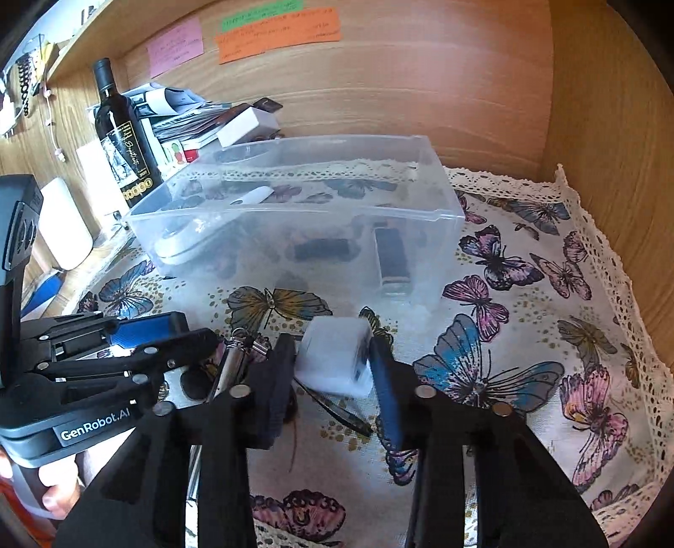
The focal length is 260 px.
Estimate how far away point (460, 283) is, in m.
0.176
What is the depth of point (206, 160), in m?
0.266
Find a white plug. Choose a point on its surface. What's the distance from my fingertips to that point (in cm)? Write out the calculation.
Where the fingertips would meet: at (332, 351), depth ≈ 12.9 cm
White plug: at (334, 362), depth ≈ 10.9 cm
Ahead = object depth - fingertip depth = 10.9 - 12.9 = -2.0 cm
Right of the fingertips ≈ 0.1 cm
Down from the fingertips ≈ -0.1 cm
Distance = √(ahead² + right² + down²) = √((-2.0)² + 0.1² + (-0.1)²) = 2.0 cm
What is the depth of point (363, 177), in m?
0.309
